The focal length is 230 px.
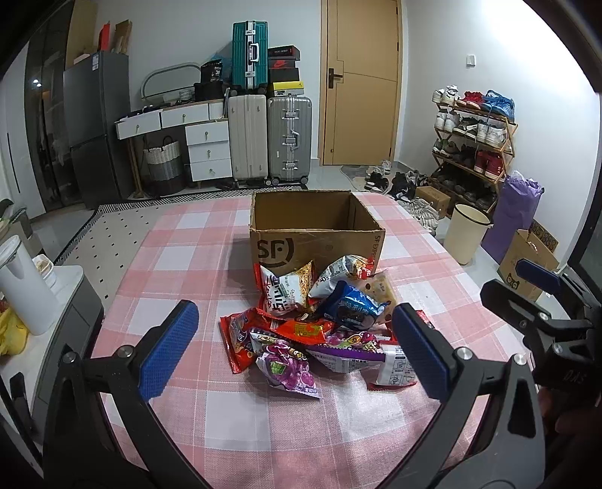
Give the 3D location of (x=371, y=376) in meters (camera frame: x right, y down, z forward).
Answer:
(0.116, 0.210, 0.290)

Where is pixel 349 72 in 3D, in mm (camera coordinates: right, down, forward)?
(647, -1942, 2188)

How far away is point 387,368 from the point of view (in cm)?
24.7

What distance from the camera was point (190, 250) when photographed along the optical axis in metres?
0.539

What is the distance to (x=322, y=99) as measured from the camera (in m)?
2.351

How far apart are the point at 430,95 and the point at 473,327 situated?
2.687 m

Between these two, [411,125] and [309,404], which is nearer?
[309,404]

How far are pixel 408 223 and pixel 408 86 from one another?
271.4 cm

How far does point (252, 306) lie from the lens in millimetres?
406

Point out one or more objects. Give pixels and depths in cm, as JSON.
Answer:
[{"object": "open cardboard box", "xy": [316, 245], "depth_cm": 39.3}]

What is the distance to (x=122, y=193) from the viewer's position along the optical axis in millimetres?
1894

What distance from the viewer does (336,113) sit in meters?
2.465

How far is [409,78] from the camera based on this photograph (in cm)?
219.8

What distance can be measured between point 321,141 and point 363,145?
0.562 m

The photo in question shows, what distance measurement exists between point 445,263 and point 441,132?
2037mm

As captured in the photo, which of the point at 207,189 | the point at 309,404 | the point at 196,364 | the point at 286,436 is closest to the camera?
the point at 286,436

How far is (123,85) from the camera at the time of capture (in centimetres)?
153.4

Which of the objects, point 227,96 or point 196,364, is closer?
point 196,364
